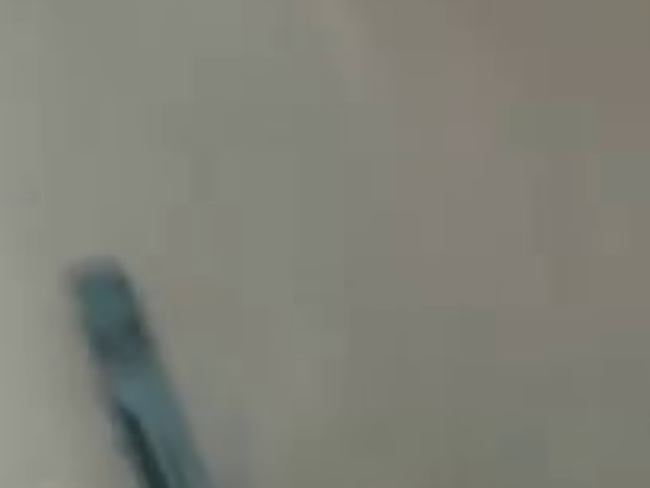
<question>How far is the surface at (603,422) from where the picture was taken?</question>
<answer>About 0.148 m</answer>
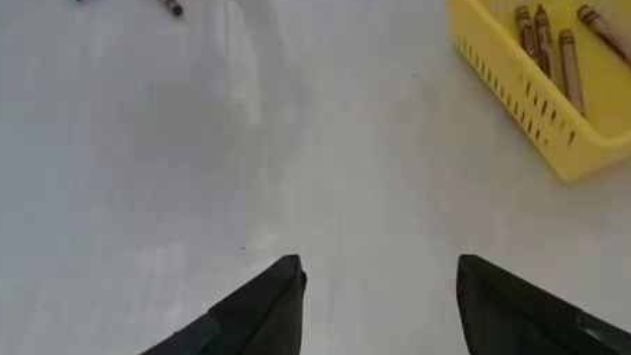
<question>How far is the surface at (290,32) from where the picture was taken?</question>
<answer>About 0.331 m</answer>
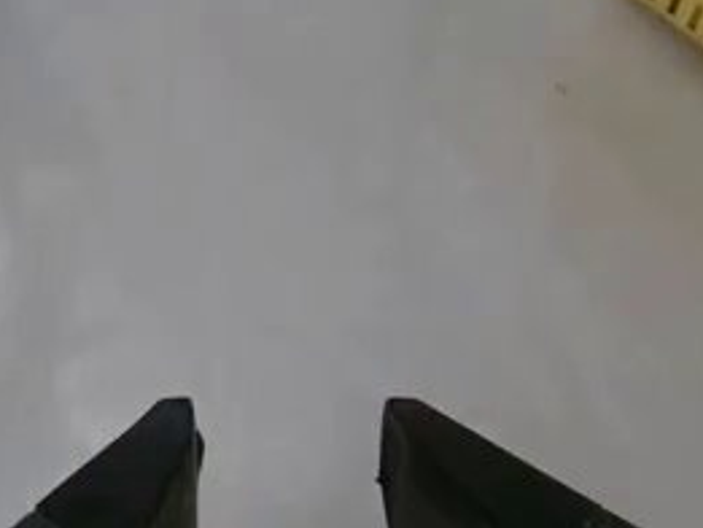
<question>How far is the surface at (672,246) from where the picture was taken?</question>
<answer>About 0.246 m</answer>
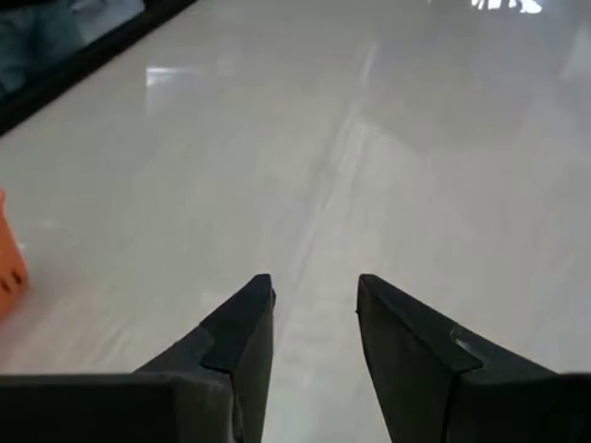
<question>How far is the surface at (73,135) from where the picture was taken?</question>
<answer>About 0.361 m</answer>
